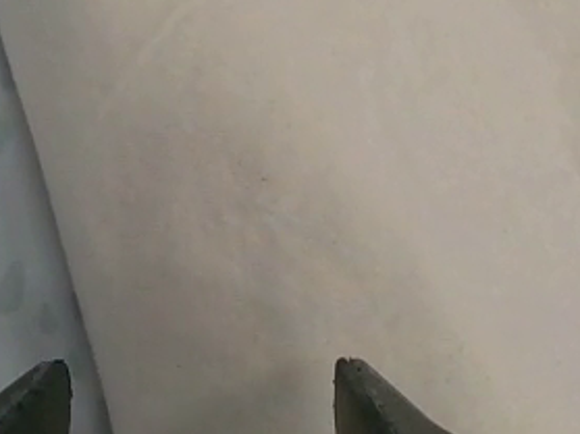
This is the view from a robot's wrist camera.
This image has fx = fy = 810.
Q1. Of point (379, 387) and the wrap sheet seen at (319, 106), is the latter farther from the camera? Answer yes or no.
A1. yes

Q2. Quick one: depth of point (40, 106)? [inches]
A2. about 7.7 in

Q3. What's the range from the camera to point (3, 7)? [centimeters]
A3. about 20.0 cm

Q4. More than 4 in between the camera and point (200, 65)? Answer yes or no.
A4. yes

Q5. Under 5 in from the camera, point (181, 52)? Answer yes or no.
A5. no

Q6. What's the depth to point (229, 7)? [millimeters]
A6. about 197 mm

